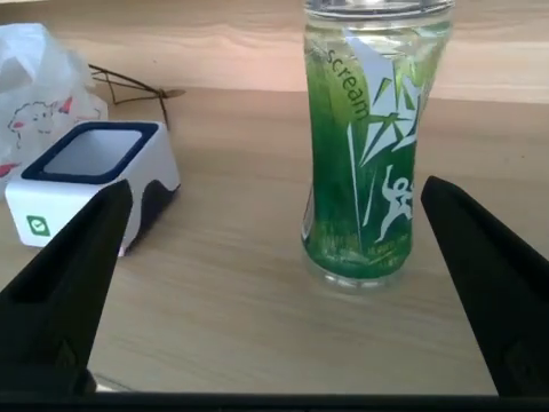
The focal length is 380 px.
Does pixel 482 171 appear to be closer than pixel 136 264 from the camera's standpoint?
No

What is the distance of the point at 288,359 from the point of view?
20.0cm

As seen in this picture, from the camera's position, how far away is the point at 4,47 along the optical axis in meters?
0.48

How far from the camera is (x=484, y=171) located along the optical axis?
0.34m

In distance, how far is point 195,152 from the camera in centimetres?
41.4

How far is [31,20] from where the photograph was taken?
2.350 feet

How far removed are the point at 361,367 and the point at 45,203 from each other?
23.4 centimetres

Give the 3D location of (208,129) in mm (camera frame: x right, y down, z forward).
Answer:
(-84, -95, 464)

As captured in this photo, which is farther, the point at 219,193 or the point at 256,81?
the point at 256,81

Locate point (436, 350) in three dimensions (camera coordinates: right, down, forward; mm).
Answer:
(85, 76, 202)

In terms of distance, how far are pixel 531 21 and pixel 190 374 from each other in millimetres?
518

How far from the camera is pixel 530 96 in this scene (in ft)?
1.57

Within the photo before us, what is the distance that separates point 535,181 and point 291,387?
274mm

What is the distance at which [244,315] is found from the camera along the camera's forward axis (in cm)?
22.5

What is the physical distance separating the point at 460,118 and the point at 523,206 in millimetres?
174

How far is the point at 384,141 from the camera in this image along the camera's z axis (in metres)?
0.18

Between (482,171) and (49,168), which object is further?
(482,171)
